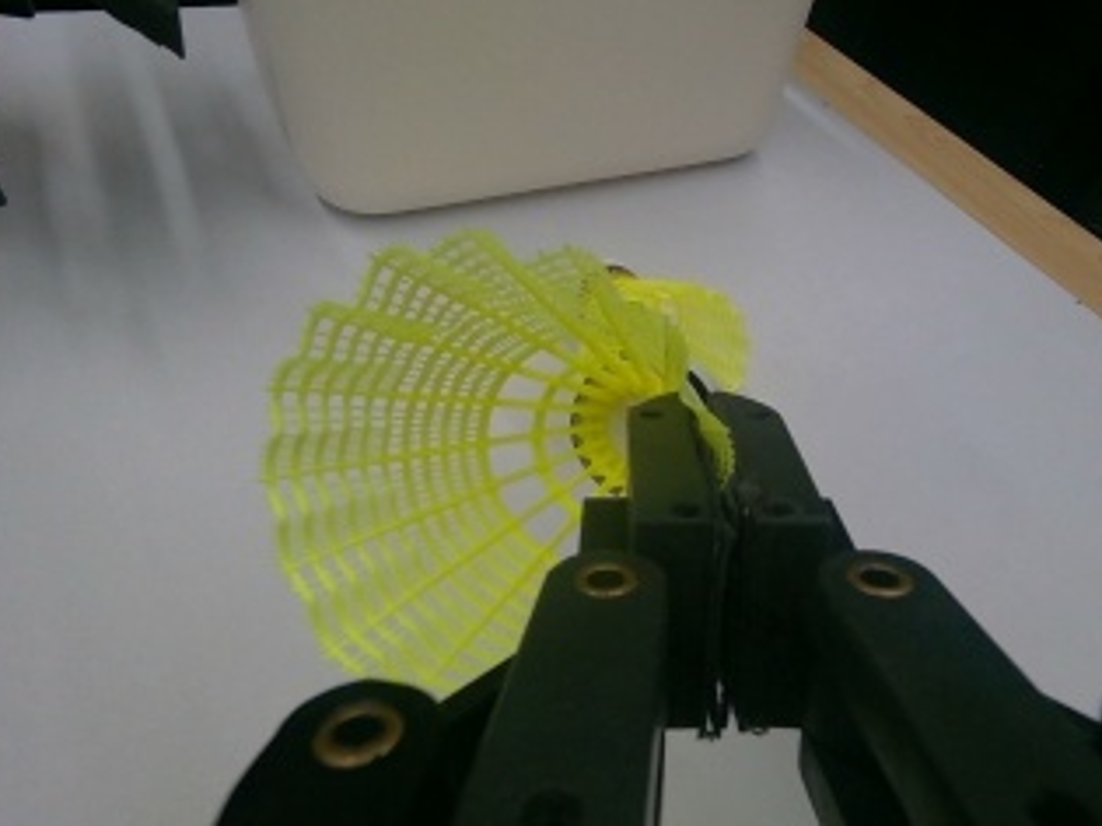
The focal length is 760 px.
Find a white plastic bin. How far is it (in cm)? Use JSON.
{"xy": [470, 92], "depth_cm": 30.7}
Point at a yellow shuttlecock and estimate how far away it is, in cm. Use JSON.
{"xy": [460, 383], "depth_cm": 17.4}
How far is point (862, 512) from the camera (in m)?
0.27
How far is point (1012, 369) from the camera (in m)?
0.33
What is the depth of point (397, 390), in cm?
16.9
